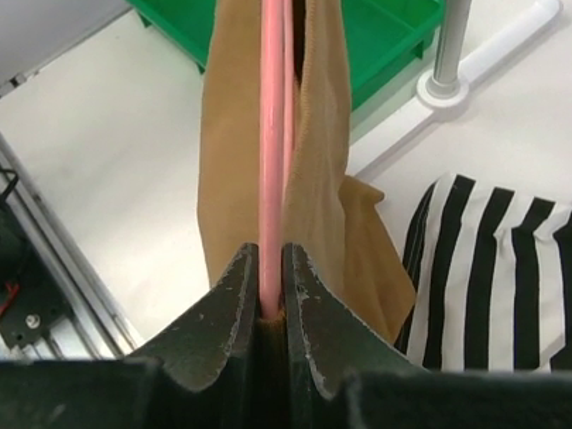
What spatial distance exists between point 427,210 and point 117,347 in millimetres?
334

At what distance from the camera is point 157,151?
2.122ft

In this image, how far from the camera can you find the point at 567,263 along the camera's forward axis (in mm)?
475

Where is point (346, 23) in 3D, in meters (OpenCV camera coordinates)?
(0.077, -0.243, 0.686)

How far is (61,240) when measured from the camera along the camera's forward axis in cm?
61.4

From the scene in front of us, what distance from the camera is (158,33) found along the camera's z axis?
73.1 cm

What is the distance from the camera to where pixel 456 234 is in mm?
526

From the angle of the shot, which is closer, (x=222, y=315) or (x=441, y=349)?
(x=222, y=315)

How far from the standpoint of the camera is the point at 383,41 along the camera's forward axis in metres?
0.663

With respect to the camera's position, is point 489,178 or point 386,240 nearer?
point 386,240

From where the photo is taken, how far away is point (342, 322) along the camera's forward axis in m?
0.092

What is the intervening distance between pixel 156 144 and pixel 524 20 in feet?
1.491

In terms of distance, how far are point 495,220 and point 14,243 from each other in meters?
0.475

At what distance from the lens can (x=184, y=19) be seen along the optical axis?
28.76 inches

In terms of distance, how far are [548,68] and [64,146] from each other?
0.579 metres

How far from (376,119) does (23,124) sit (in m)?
0.444

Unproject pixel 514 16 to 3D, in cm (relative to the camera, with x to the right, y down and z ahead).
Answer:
(28.0, -24.2, 65.7)

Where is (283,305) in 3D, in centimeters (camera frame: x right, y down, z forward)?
(0.0, 1.7, 10.4)

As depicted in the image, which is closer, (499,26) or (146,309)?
(146,309)

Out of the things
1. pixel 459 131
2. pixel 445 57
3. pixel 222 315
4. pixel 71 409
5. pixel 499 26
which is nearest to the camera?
pixel 71 409

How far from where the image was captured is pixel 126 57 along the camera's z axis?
0.720 meters

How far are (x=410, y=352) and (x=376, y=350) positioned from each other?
433 mm

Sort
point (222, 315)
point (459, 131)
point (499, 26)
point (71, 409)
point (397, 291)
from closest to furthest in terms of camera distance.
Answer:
point (71, 409), point (222, 315), point (397, 291), point (459, 131), point (499, 26)
